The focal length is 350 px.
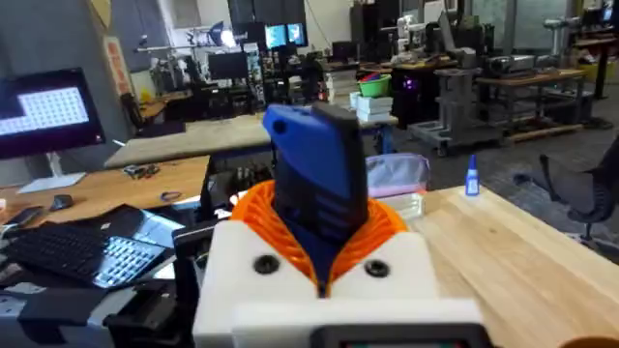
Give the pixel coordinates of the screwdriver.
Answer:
(319, 174)

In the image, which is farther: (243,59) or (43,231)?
(243,59)

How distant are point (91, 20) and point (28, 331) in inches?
115.17

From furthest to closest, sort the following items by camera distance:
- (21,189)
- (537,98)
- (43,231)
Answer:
(537,98), (21,189), (43,231)

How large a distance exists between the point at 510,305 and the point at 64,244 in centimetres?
97.1

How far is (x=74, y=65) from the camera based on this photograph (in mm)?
2644

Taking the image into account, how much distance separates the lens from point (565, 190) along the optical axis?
1726 mm

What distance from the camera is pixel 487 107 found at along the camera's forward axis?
493.2cm

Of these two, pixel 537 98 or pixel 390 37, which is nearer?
pixel 537 98

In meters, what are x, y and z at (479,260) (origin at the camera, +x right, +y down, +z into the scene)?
(0.329, 0.182, 0.704)

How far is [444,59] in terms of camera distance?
15.163ft

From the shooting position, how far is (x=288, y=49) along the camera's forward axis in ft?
19.363

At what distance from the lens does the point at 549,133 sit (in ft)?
14.072

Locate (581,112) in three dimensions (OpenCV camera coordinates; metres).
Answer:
(3.421, -0.723, 4.514)

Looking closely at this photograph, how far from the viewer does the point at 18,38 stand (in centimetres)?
248.0

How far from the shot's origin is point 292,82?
17.984ft

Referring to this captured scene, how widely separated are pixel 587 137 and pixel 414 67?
2174 mm

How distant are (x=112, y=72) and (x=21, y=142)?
140.8cm
